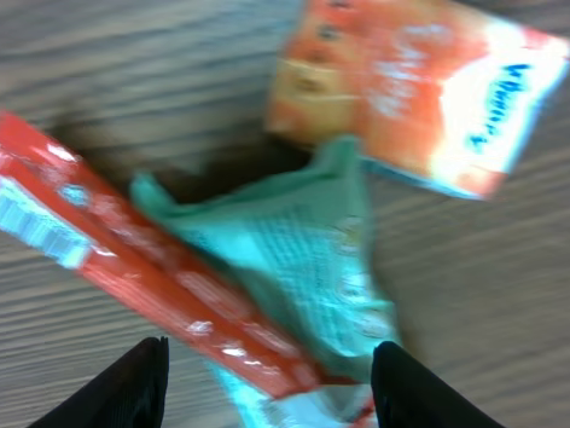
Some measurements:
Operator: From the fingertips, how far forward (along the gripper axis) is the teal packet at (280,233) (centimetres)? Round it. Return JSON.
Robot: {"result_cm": 3}
